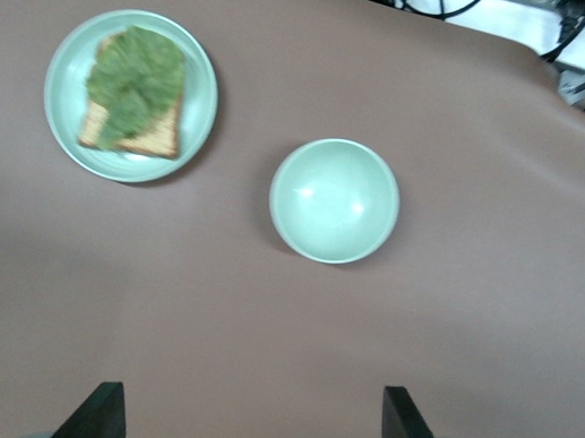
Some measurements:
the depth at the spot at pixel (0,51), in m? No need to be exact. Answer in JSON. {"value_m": 0.53}
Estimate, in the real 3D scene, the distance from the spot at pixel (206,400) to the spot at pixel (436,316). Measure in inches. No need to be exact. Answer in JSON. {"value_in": 12}
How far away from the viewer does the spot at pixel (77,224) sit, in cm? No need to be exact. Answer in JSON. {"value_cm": 53}
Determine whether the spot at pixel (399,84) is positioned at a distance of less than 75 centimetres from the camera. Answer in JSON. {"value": true}
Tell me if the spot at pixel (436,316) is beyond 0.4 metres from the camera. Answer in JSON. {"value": true}
